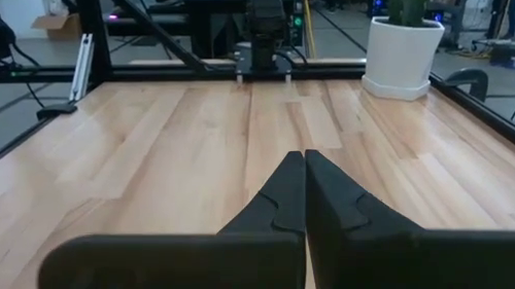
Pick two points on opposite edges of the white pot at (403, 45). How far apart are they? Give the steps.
Physical size ≈ 13.5 cm
Opposite edges: (397, 98), (407, 27)
Size in the image = √((407 - 397)² + (98 - 27)²) = 72 px
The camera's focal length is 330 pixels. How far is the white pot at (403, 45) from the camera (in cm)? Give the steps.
Depth = focal length · physical size / size in the image = 330 · 13.5 / 72 = 61.9 cm
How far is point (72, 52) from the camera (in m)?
4.508
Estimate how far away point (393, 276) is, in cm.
4.5
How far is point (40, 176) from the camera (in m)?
0.411
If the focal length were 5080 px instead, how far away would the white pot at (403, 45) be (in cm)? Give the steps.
Depth = focal length · physical size / size in the image = 5080 · 13.5 / 72 = 952.5 cm
